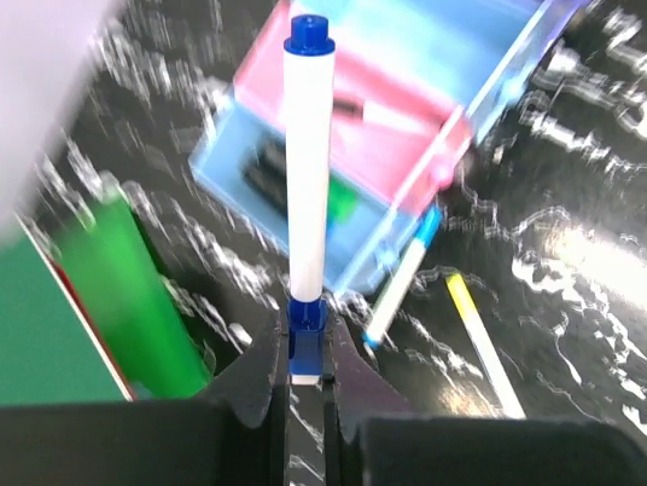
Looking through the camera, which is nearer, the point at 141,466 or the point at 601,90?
the point at 141,466

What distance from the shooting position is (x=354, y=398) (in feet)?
0.274

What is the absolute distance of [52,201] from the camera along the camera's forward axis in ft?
1.810

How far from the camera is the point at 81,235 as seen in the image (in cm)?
52.4

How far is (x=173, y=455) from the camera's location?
4.0 centimetres

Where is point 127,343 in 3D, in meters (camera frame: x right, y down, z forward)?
(-0.203, 0.104, 0.477)

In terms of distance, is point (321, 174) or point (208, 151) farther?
point (208, 151)

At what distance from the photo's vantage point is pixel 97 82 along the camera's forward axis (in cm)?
53.8

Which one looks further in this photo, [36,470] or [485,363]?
[485,363]

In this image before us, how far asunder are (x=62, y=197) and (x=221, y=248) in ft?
0.759

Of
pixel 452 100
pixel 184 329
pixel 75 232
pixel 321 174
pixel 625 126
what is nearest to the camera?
pixel 321 174

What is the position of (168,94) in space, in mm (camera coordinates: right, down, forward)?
(-163, -155, 498)

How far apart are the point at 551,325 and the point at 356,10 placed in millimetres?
309

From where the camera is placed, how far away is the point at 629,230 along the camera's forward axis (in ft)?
1.101

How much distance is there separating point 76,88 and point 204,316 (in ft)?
1.029

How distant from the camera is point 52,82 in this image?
20.46 inches

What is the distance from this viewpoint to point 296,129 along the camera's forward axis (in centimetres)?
9.8

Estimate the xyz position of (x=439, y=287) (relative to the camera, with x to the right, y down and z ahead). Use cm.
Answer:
(9.4, 3.6, 38.1)

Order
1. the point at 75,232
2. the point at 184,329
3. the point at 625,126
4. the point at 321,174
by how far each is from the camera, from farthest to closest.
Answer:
the point at 75,232, the point at 184,329, the point at 625,126, the point at 321,174

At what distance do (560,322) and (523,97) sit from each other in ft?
0.570

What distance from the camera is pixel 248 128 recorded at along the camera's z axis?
0.410 metres

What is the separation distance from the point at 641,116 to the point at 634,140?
0.018m

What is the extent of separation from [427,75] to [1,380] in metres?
0.449
